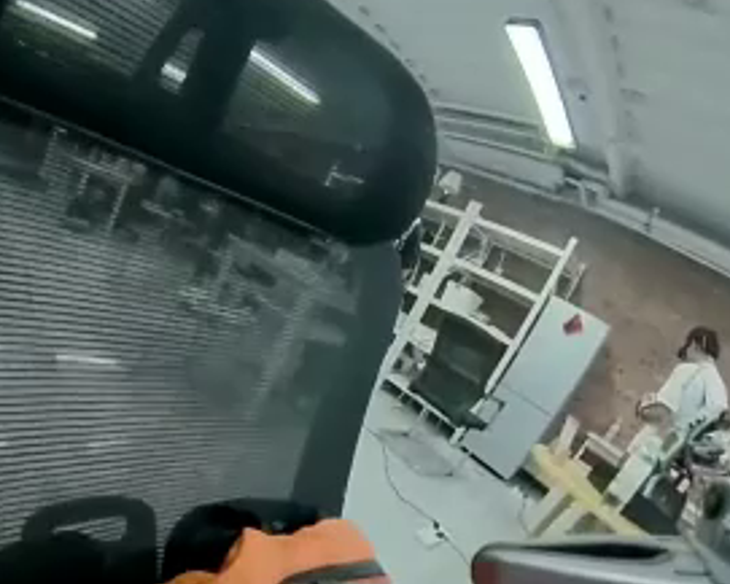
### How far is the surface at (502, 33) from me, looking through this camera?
2.741 metres

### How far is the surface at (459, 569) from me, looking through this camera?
1.612 metres

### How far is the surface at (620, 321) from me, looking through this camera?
3.463 metres

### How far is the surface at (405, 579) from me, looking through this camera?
1.376 metres

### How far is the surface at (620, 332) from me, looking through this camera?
3.437 metres

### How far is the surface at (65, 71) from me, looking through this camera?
0.168 metres

